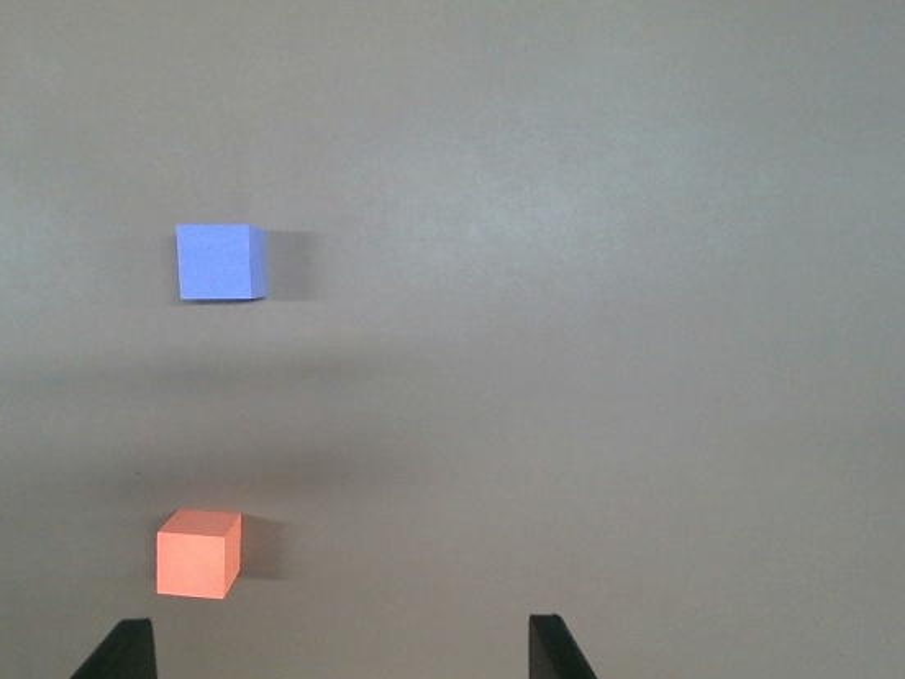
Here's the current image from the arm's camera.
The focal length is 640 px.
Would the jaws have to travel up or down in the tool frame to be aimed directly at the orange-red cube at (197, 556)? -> down
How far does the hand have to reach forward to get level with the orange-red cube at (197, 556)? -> 15.4 in
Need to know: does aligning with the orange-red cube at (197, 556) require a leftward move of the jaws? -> yes
